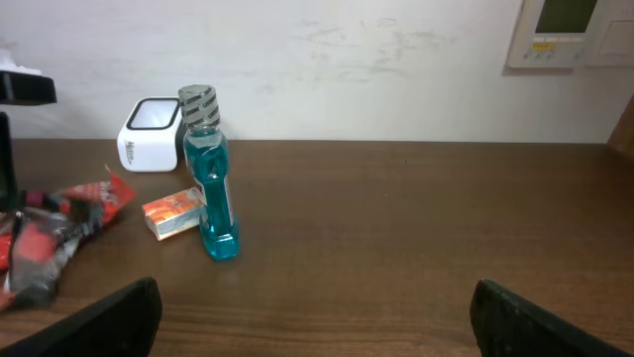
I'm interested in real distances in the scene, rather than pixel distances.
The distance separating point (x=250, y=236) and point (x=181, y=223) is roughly 80 mm.
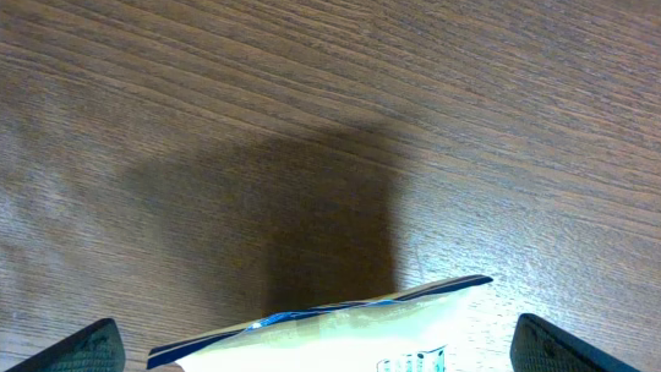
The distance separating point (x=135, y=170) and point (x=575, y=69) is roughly 208 mm.
